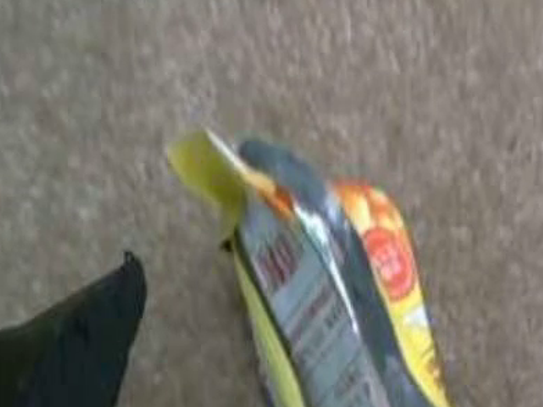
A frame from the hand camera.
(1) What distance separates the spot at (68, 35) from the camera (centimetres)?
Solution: 21.3 centimetres
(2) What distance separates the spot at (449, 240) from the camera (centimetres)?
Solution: 17.9 centimetres
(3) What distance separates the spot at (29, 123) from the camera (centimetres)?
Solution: 20.3 centimetres
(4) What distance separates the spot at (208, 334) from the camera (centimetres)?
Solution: 17.6 centimetres
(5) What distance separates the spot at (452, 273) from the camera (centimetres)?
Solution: 17.6 centimetres
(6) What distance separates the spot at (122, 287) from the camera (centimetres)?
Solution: 11.4 centimetres
